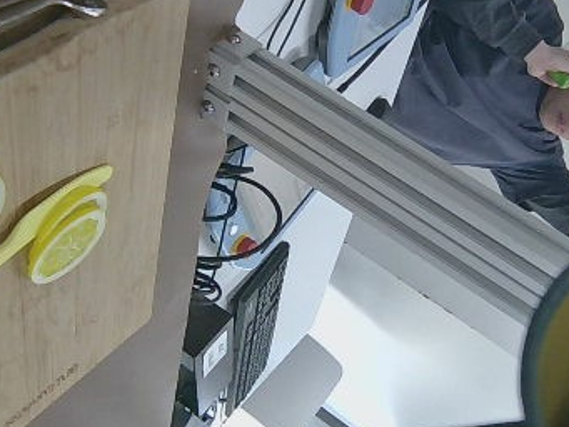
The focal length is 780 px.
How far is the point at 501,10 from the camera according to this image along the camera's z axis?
1.42 meters

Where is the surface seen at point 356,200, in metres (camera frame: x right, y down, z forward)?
(0.048, -0.008, 0.522)

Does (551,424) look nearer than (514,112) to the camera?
Yes

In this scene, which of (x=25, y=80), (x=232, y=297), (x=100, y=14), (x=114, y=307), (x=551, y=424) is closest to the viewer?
(x=551, y=424)

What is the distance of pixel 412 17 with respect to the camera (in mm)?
1113

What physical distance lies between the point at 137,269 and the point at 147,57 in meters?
0.20

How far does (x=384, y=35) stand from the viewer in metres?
1.04

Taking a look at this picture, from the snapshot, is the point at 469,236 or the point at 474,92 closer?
the point at 469,236

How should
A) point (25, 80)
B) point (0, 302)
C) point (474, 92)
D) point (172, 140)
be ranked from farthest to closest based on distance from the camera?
point (474, 92)
point (172, 140)
point (0, 302)
point (25, 80)

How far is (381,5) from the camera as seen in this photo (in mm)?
984

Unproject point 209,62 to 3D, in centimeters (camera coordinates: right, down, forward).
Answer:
(-5.1, -10.3, 53.6)

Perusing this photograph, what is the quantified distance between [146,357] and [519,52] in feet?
3.29

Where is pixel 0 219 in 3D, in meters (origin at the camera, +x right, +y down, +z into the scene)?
(-0.151, 0.003, 0.429)

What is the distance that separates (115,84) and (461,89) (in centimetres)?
124.4

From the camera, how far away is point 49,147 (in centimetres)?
42.9

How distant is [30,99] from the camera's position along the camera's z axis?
0.40 m

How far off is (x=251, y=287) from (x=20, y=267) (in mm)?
788

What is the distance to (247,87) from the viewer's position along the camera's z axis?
536mm

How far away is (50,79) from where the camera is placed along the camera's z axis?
15.71 inches

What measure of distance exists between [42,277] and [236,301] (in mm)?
769

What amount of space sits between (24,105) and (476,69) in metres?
1.29

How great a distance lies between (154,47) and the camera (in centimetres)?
45.8

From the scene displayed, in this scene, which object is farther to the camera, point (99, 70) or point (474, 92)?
point (474, 92)
